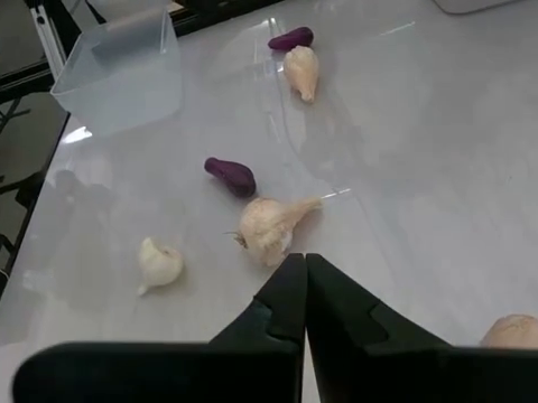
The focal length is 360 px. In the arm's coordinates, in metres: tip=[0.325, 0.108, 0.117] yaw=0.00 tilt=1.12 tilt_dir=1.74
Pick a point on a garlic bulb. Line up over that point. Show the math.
Garlic bulb: pixel (160, 259)
Spot straight below the gripper: (364, 377)
Error right in the picture ≈ -0.120 m
Error up in the picture ≈ 0.077 m
Picture right, in the arm's axes = (cos(yaw), sin(yaw)) = (cos(0.00), sin(0.00)) = (1.000, 0.000)
Picture up, in the arm's axes = (-sin(yaw), cos(yaw)) = (0.000, 1.000)
Move = error right × picture right + error up × picture up = -0.120 × (1.000, 0.000) + 0.077 × (0.000, 1.000) = (-0.120, 0.077) m
New position = tip + move = (0.325, 0.108) + (-0.120, 0.077) = (0.205, 0.185) m
Length of the move = √((-0.120)² + 0.077²) = 0.143 m
Lined up to begin with (within 0.02 m)? 0.143 ≥ 0.02, so no
